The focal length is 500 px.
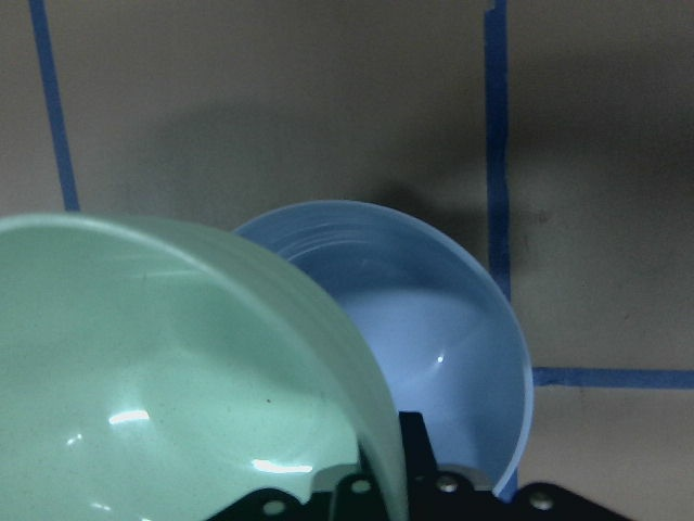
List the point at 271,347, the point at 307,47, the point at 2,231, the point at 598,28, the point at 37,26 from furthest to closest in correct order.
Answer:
the point at 37,26 → the point at 307,47 → the point at 598,28 → the point at 271,347 → the point at 2,231

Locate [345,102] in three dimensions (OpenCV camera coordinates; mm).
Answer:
(-2, -79, 248)

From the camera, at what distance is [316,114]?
0.826 ft

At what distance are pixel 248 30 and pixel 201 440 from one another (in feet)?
0.631

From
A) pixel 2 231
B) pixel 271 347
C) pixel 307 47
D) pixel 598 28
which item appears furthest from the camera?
pixel 307 47

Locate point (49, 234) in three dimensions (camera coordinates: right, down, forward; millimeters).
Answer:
(-86, -8, 144)

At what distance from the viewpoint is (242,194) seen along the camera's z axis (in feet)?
0.882

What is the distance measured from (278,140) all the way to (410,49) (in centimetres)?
7.9

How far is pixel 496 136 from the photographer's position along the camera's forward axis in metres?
0.236

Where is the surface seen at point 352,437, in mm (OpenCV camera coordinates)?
(1, 61, 176)

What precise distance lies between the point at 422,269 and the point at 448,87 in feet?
0.283

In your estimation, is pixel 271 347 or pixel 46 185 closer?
pixel 271 347

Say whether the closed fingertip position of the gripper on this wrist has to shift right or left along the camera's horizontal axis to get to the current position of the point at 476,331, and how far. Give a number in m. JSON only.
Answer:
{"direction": "right", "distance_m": 0.046}

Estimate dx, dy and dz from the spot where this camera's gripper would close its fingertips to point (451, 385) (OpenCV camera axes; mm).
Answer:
(37, 3, 84)

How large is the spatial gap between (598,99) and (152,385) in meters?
0.222

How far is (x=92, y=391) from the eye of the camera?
0.592 feet

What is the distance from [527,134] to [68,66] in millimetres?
245

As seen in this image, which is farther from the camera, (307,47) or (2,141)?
(2,141)

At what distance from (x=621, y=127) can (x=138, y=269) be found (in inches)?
8.23

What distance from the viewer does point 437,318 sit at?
0.247 meters

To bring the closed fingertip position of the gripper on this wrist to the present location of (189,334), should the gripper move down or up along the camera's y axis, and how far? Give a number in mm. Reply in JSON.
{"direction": "up", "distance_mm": 31}

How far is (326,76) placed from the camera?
0.247 meters

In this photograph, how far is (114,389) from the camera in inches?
7.24

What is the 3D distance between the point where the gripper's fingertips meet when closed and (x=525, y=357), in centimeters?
6.8

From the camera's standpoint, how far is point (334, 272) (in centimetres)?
25.1

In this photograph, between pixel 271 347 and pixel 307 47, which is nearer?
pixel 271 347

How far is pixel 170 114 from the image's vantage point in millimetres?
268
